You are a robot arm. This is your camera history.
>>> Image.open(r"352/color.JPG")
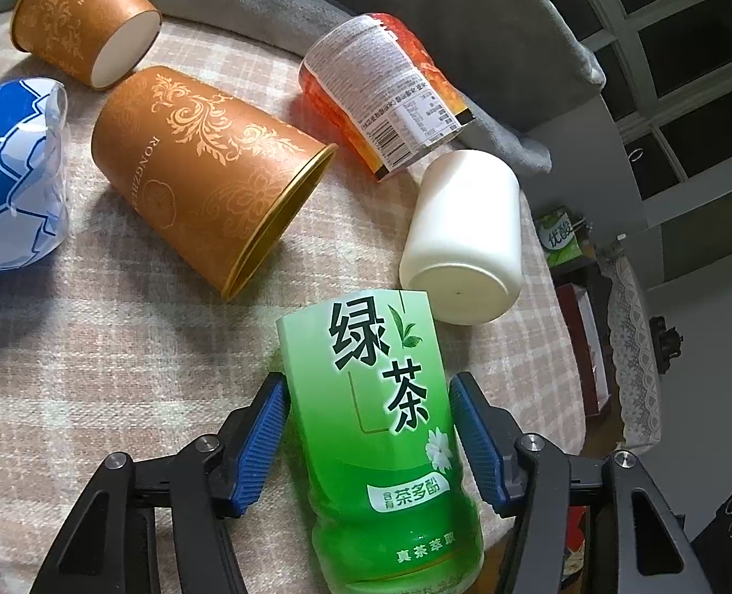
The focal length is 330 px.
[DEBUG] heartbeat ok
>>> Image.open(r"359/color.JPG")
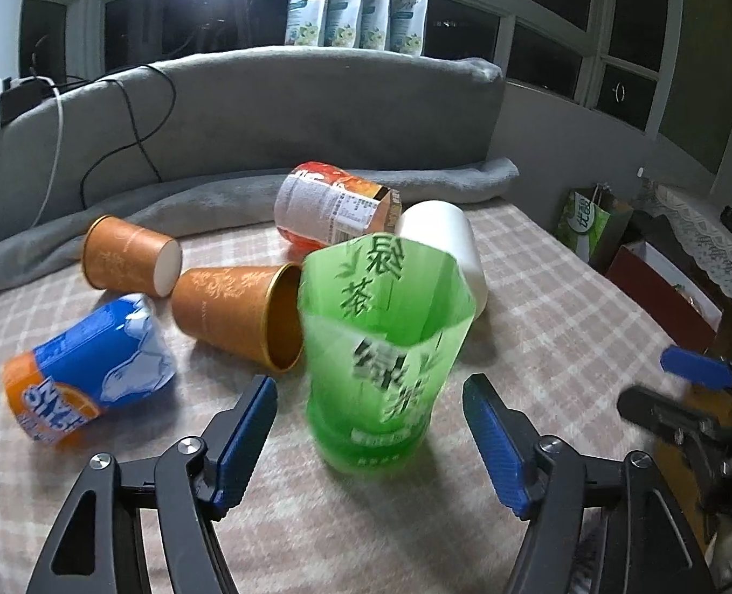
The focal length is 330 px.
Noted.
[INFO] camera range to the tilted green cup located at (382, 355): 97mm
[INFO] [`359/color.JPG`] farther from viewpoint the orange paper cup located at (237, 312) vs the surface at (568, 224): the surface at (568, 224)
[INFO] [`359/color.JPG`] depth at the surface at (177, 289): 203mm
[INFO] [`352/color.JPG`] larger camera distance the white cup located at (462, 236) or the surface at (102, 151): the white cup located at (462, 236)
